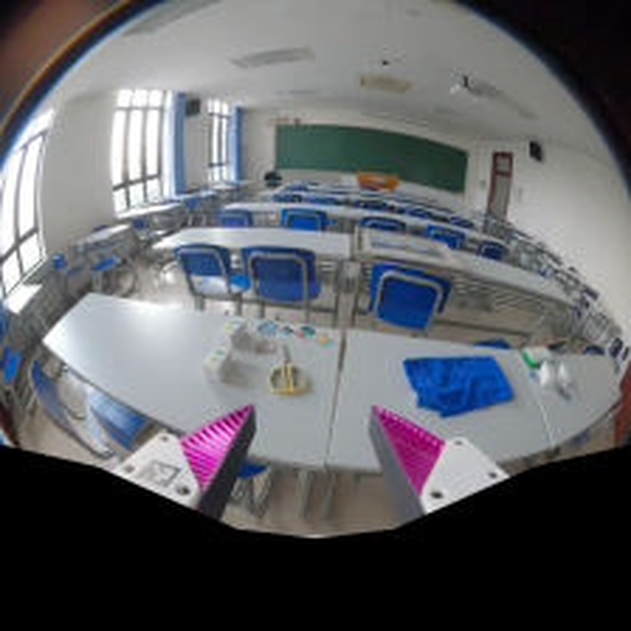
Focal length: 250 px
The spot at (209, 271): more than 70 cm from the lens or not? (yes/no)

Yes

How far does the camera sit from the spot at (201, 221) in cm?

Around 381 cm

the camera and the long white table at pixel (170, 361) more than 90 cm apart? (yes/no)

No

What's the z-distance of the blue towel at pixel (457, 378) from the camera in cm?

Around 52 cm

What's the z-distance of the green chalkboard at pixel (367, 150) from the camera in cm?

Around 537 cm

